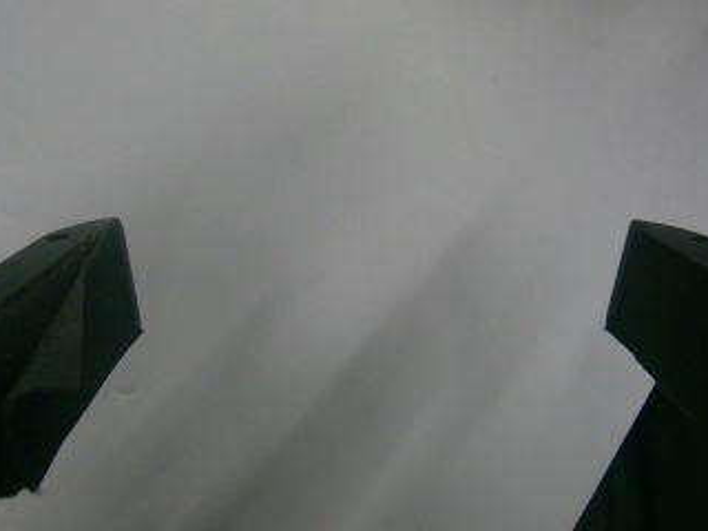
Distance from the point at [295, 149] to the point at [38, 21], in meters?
approximately 0.096 m
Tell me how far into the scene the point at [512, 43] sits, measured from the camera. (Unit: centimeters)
approximately 34.8 cm
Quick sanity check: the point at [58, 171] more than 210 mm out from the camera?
nope
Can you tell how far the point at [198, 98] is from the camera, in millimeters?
approximately 179 mm
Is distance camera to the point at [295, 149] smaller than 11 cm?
nope
